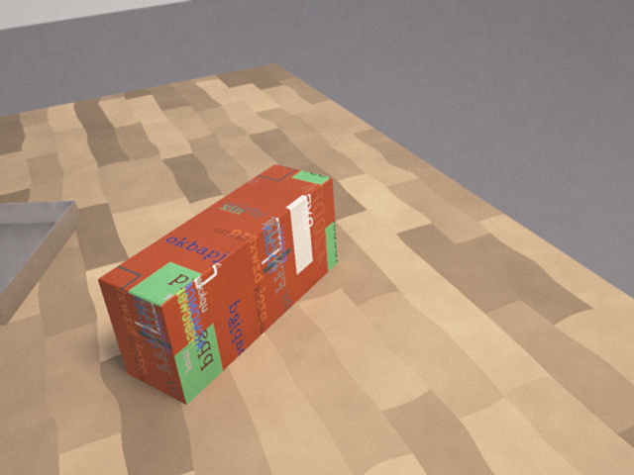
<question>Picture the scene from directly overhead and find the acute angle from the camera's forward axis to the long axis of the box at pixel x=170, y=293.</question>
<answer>About 36°.</answer>
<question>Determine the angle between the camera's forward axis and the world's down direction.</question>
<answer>About 58°.</answer>
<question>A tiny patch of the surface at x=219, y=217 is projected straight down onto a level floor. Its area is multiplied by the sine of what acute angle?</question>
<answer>About 90°.</answer>
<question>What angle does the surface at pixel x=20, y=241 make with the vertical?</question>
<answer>About 90°.</answer>
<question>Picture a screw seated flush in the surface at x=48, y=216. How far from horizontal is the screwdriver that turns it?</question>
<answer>About 0°.</answer>
